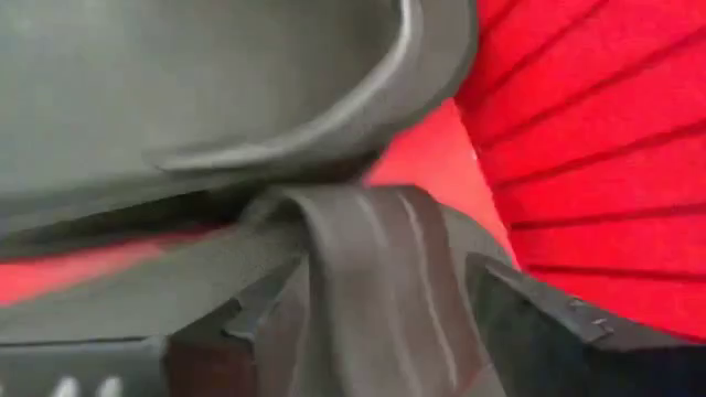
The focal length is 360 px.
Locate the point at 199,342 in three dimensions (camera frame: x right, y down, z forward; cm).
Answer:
(-2.5, 2.2, 5.6)

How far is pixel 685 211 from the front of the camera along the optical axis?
0.487 feet

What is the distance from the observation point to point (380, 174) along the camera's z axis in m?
0.236

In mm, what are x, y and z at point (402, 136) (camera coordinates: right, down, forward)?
(32, -45, 245)

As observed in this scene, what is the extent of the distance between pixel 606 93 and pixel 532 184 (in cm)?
7.0

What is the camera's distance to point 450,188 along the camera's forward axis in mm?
249

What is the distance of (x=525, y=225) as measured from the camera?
0.237 meters

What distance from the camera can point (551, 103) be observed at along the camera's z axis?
18.9cm

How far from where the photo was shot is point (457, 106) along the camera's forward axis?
0.848 ft

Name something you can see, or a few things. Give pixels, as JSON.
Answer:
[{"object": "slide", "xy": [364, 288]}]

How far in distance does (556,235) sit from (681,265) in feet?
0.209

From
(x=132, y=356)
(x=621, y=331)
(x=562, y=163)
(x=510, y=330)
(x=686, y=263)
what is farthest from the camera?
(x=562, y=163)

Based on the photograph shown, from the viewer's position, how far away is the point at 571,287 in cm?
21.8

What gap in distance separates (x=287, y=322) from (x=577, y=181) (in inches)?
7.01

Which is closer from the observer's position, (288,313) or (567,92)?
(288,313)

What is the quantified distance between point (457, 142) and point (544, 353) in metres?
0.202

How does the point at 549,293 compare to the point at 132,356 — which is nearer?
the point at 132,356

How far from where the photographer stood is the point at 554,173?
0.203 metres
